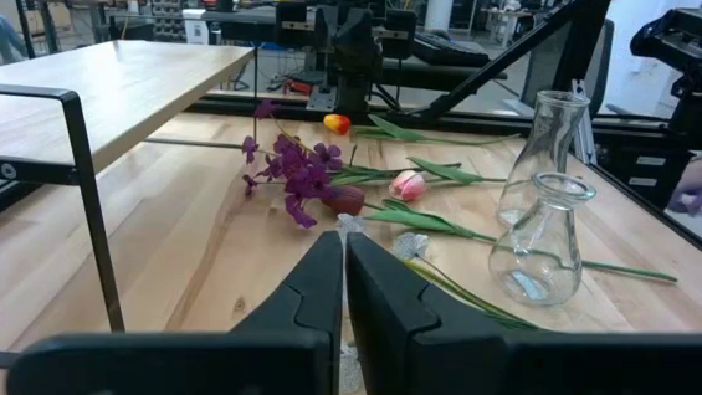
<question>Tell me how far into the scene the bloom at [327, 155] sits, measured from the camera. Answer in a sentence.</question>
<answer>The bloom at [327, 155] sits about 0.448 metres away.</answer>
<question>The pink tulip at [408, 186]: nearer than 0.16 metres to the end effector's fingertips? (yes/no)</question>
<answer>No</answer>
